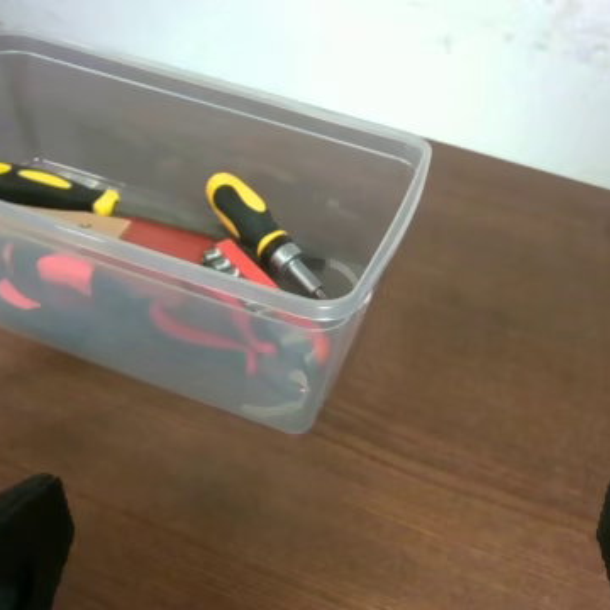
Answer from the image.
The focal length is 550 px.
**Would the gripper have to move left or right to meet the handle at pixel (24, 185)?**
Confirmed: left.

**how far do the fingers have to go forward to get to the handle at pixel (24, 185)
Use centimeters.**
Approximately 29.9 centimeters.

